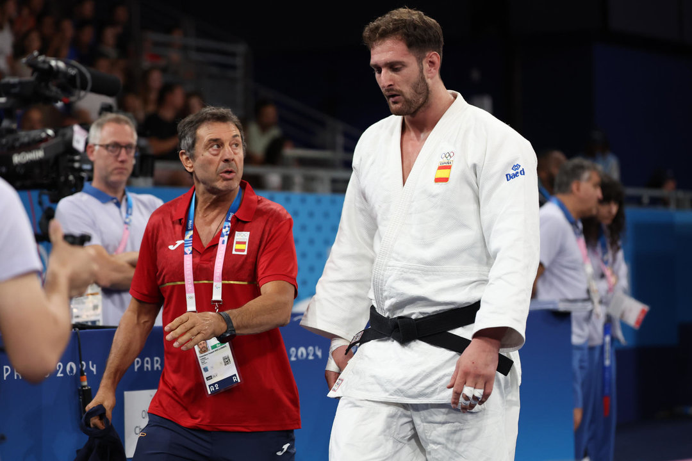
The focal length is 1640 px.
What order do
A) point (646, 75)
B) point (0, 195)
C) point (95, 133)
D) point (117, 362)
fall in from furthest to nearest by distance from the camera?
point (646, 75), point (95, 133), point (117, 362), point (0, 195)

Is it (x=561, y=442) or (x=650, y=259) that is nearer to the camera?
(x=561, y=442)

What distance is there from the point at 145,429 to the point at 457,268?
131 centimetres

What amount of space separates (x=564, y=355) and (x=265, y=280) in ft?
10.4

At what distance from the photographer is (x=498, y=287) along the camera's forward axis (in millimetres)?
4520

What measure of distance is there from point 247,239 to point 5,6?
10.4 meters

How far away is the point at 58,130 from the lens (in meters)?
7.66

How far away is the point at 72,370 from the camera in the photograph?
5969 millimetres

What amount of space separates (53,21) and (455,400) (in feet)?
42.8

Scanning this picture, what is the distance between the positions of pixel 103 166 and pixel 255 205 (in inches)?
90.2

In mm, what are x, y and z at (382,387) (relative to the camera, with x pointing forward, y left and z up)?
(4937, -111, -471)

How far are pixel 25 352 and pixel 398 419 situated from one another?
209 centimetres

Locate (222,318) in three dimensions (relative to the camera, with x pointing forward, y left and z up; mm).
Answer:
(5055, 381, -271)

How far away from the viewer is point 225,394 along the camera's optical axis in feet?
17.7

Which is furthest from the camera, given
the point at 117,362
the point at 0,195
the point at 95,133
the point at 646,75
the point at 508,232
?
the point at 646,75

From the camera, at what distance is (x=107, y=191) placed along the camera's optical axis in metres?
7.95

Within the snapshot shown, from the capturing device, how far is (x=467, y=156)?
4.90 metres

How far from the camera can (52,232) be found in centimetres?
304

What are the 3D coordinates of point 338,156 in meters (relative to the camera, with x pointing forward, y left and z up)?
(18.45, 0.08, 0.83)

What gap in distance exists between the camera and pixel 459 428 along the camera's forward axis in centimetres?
478

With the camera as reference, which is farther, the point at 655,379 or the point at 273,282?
the point at 655,379

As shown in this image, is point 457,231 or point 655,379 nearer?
point 457,231

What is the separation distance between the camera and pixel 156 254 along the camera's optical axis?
225 inches
